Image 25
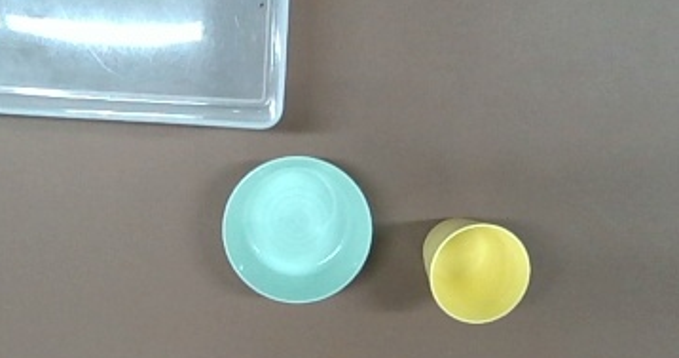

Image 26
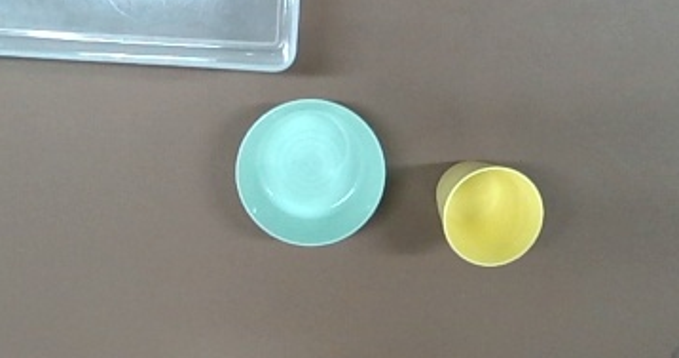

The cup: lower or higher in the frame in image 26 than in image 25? Higher.
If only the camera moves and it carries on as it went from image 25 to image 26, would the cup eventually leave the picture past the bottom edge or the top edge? The top edge.
